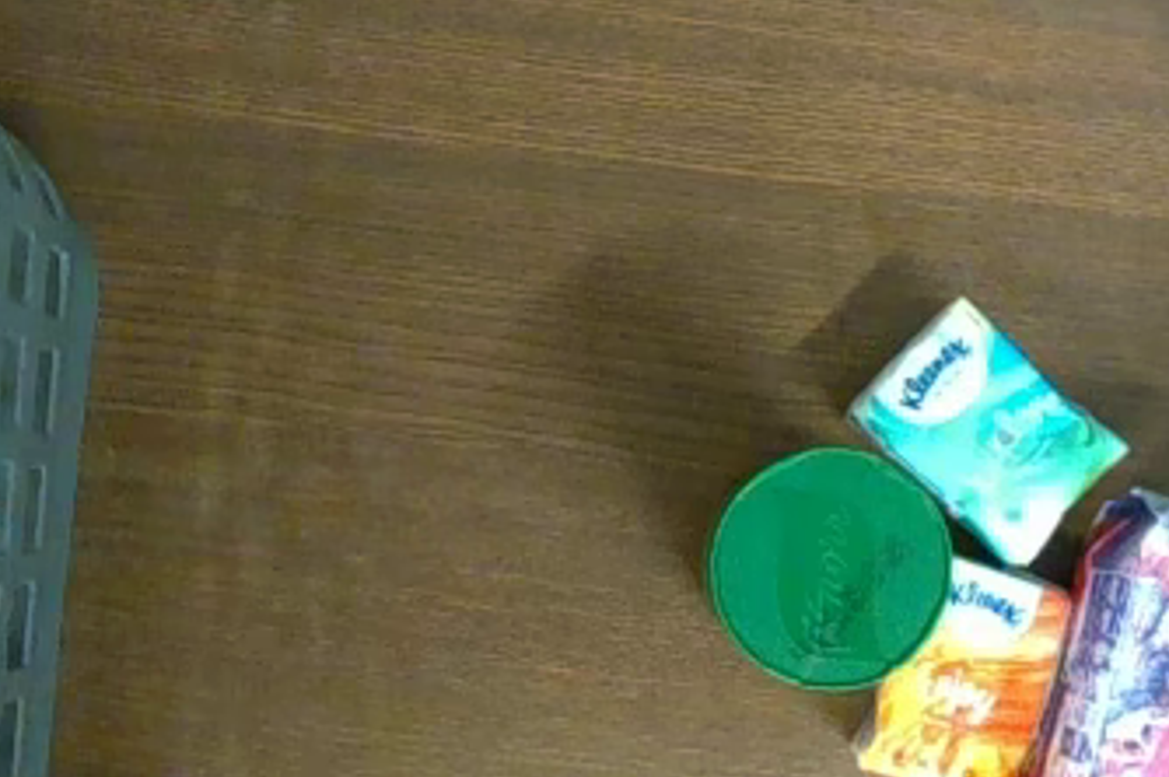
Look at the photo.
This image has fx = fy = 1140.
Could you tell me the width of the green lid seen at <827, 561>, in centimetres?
6

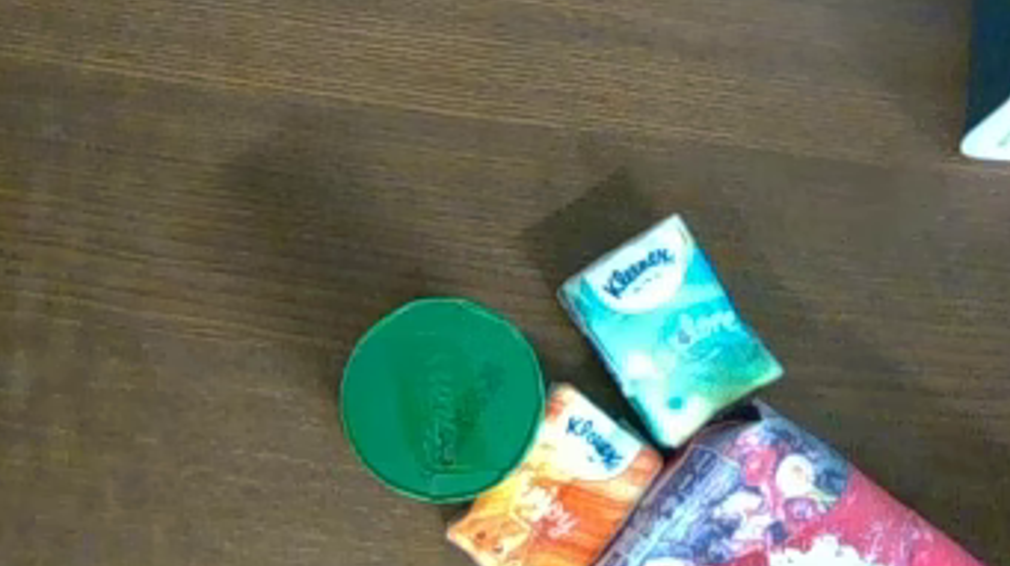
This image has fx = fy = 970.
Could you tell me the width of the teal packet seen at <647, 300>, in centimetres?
5

